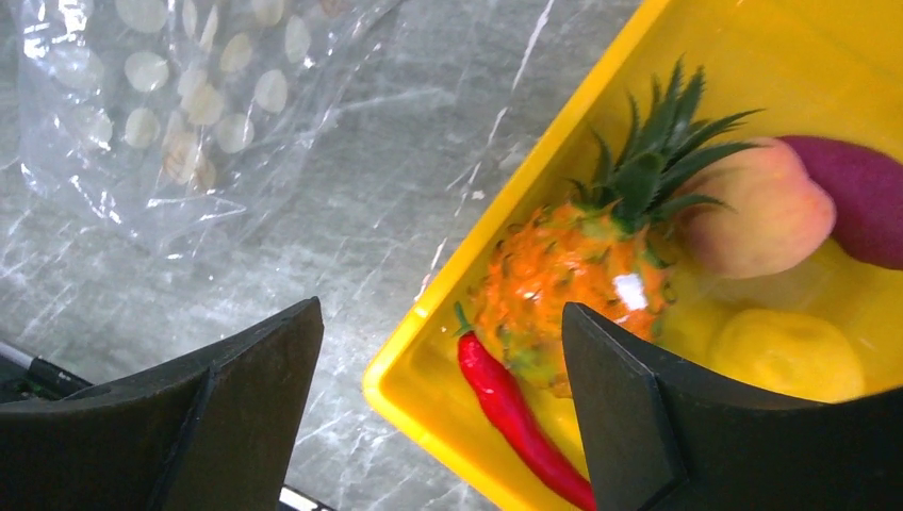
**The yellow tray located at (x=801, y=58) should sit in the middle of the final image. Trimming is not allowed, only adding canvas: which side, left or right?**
Right

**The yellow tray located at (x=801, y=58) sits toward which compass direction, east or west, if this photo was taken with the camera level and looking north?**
East

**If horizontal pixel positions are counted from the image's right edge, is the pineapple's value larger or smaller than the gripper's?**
Smaller

